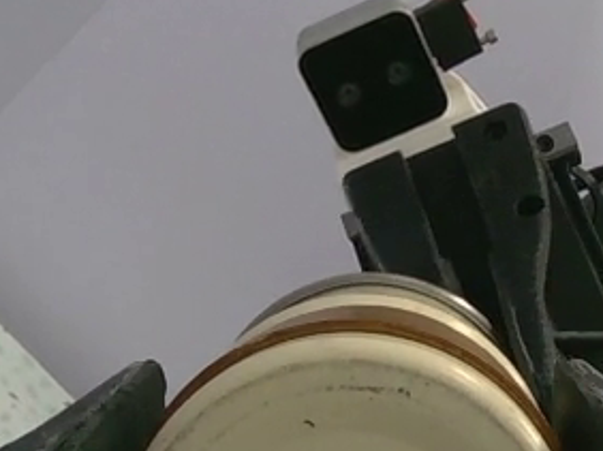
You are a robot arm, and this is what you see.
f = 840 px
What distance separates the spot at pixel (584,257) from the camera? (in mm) 237 mm
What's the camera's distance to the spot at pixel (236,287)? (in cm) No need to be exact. 90 cm
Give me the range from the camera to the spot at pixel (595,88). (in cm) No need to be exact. 80 cm
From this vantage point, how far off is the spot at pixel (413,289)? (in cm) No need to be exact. 15 cm
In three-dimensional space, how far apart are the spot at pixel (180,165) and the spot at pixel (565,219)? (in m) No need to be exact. 0.69 m
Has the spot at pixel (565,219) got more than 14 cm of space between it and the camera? yes
